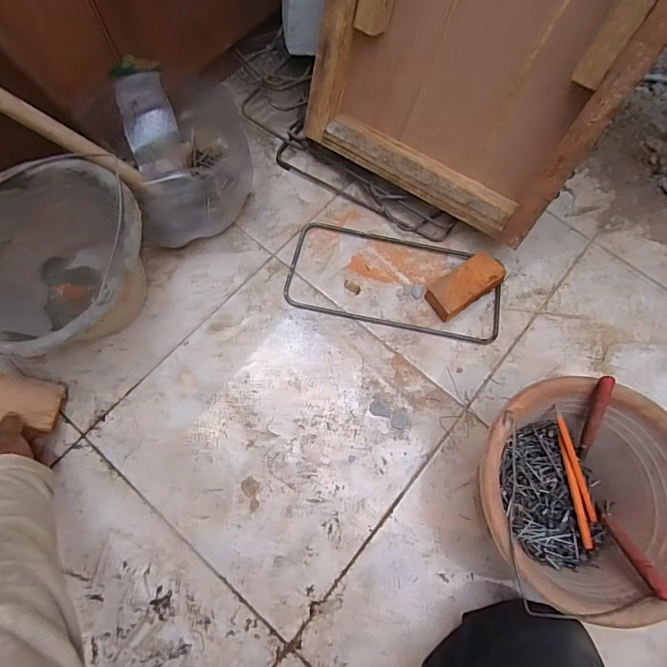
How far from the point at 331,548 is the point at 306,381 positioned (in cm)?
23.7

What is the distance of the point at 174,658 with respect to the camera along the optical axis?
553 millimetres

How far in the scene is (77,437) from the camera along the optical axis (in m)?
0.641

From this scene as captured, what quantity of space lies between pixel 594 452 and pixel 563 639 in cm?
24.7

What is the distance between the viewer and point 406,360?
2.308 ft

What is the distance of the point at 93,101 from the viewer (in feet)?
2.192

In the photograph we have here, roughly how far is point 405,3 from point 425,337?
47.2 cm

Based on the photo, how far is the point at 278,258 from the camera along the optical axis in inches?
29.74

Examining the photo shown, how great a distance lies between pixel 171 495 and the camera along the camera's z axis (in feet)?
2.022

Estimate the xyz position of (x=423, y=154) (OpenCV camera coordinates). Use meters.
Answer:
(0.150, -0.298, 0.742)

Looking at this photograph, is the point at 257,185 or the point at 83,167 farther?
the point at 257,185

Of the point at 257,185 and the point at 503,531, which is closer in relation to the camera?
the point at 503,531

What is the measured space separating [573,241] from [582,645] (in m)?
0.607

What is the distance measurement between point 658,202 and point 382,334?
584mm

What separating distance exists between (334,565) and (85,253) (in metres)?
0.600

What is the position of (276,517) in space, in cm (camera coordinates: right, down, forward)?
(-7.9, 25.4, 61.4)

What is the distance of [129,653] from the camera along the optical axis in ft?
1.811

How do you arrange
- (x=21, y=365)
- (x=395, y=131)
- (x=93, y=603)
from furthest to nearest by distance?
(x=395, y=131) > (x=21, y=365) > (x=93, y=603)

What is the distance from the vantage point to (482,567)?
599 millimetres

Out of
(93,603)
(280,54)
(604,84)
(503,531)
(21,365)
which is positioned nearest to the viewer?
(503,531)

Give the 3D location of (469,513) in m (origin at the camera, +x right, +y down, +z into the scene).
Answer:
(0.191, 0.253, 0.625)

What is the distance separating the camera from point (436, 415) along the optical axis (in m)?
0.673

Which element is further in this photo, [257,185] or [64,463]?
[257,185]
